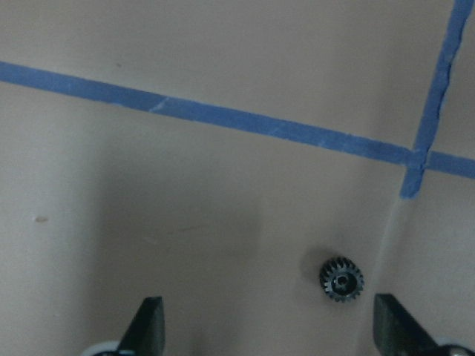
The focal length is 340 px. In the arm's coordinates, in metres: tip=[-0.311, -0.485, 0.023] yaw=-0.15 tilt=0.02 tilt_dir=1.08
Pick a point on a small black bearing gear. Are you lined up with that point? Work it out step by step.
Small black bearing gear: pixel (342, 281)
Going straight down, the gripper lands at: (261, 277)
Offset right in the image ≈ 0.044 m
Offset up in the image ≈ -0.001 m
Image right, in the arm's axes = (cos(yaw), sin(yaw)) = (cos(-0.15), sin(-0.15)) = (0.989, -0.149)
Image up, in the arm's axes = (-sin(yaw), cos(yaw)) = (0.149, 0.989)
Move = offset right · image right + offset up · image up = 0.044 · (0.989, -0.149) + (-0.001) · (0.149, 0.989) = (0.043, -0.008) m
New position = tip + move = (-0.311, -0.485) + (0.043, -0.008) = (-0.268, -0.493) m
Length of the move = √(0.043² + (-0.008)²) = 0.044 m
Lined up (within 0.02 m)? 0.044 ≥ 0.02, so no
